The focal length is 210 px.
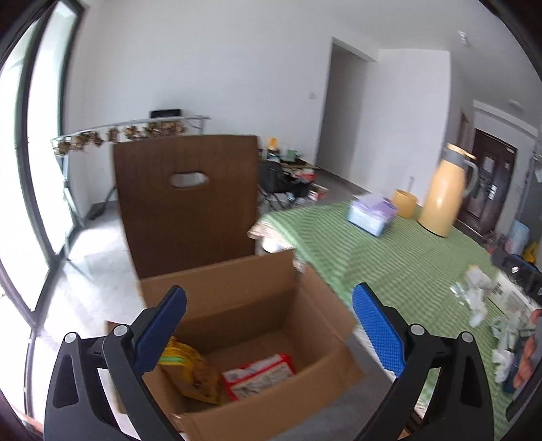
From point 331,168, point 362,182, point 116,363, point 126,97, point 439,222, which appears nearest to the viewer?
point 116,363

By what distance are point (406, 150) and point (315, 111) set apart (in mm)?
1453

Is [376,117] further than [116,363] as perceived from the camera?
Yes

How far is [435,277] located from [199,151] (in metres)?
0.64

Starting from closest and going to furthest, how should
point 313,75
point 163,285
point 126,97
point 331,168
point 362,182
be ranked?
point 163,285 → point 126,97 → point 313,75 → point 362,182 → point 331,168

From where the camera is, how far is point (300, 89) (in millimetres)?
2172

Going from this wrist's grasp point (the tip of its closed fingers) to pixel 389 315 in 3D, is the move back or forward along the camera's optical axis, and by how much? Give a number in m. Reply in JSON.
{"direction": "back", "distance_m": 0.056}

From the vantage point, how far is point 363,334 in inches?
9.85

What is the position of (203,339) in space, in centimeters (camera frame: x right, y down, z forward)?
(-13.0, 22.3, 36.2)

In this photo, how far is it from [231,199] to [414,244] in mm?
510

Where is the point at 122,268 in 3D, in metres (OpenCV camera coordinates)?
(-1.065, 0.296, 1.234)

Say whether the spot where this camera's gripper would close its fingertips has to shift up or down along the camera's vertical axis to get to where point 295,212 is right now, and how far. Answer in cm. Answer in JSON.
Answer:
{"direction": "up", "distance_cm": 7.3}

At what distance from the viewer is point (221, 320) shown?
1.159 ft

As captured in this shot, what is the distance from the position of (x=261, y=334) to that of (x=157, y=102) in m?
2.15

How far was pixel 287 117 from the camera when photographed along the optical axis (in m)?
2.31

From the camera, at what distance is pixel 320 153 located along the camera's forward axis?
4069 mm

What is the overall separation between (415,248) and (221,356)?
0.55m

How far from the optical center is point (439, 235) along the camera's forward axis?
0.53 metres

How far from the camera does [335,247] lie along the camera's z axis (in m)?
0.41

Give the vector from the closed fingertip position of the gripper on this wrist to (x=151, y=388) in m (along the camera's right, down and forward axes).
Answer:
(-0.159, 0.183, 0.054)

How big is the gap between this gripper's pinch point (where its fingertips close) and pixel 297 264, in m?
0.28

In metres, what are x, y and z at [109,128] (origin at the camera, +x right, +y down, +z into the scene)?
(-1.315, -0.823, 1.196)

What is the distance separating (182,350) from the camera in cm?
28.2

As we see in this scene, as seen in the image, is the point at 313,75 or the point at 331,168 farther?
the point at 331,168

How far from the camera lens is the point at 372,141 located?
115.53 inches

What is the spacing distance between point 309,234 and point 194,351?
1.080 ft
